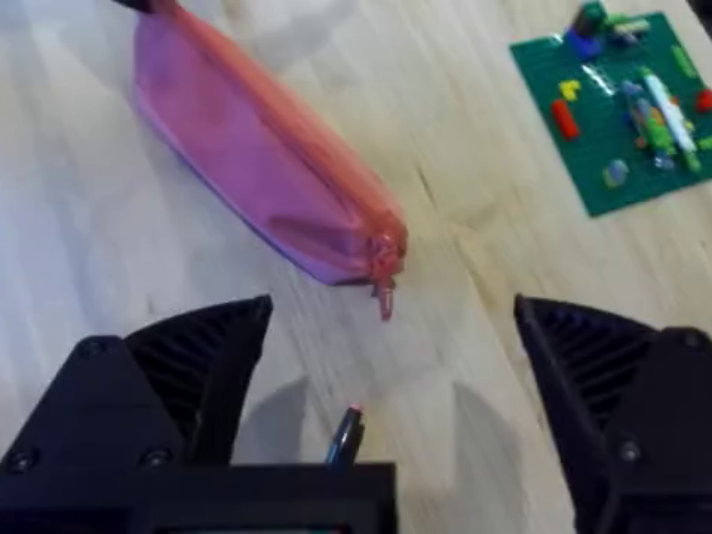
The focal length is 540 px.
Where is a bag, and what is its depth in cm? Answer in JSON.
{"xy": [279, 165], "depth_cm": 31.3}
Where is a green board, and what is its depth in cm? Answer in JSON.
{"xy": [546, 57], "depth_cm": 45.8}
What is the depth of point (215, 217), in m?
0.38
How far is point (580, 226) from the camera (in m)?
0.42
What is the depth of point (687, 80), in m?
0.47
